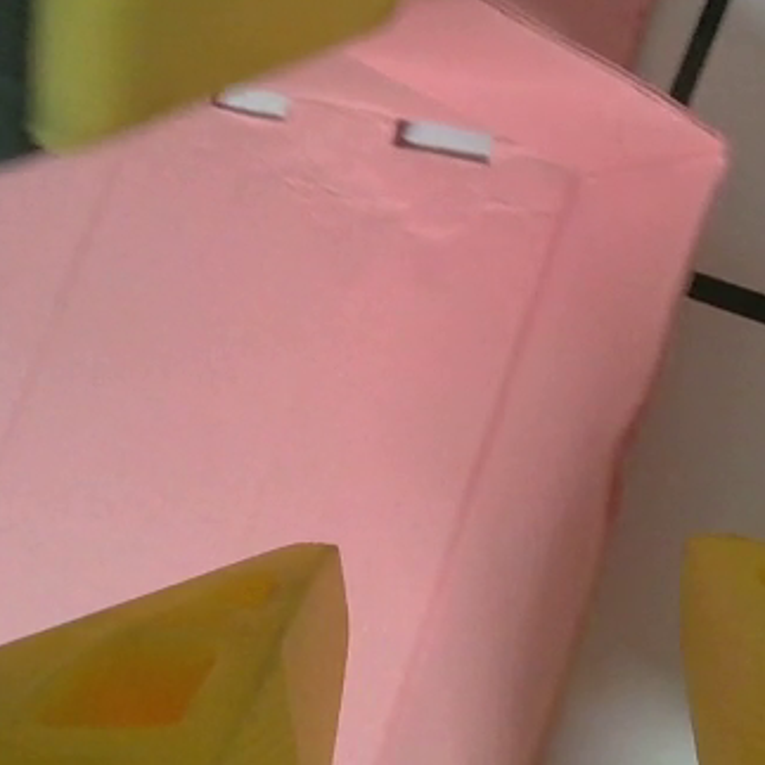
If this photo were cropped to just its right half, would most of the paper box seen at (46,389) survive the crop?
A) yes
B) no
B
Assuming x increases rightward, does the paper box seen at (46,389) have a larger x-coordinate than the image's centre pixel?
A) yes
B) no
B
